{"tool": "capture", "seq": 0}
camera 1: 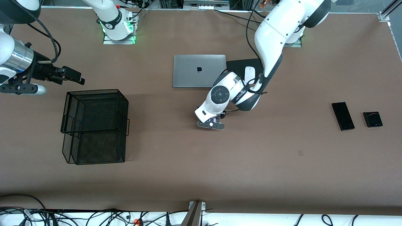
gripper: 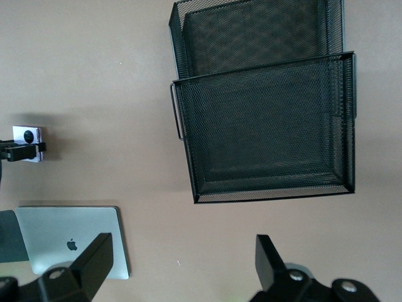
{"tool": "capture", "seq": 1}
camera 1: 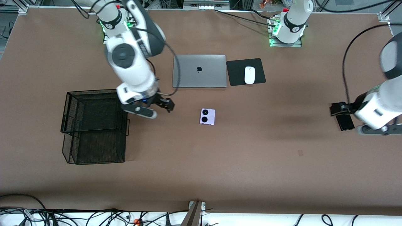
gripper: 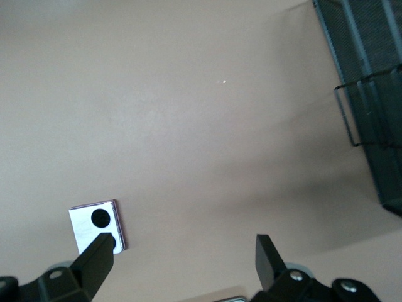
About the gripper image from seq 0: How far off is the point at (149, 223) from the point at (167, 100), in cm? Somewhere around 30.8 cm.
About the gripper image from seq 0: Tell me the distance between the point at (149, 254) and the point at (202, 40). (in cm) They're about 53.2 cm apart.
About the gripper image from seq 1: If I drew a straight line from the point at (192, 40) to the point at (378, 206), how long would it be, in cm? 37.7 cm
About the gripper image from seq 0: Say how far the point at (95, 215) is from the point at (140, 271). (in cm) The distance is about 19.7 cm.
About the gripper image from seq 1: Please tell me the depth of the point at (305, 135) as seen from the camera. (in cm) I'd estimate 36.5 cm.
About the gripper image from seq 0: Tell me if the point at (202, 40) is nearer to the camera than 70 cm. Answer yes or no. yes
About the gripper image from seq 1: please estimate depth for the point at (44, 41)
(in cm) Estimated at 38.1 cm.
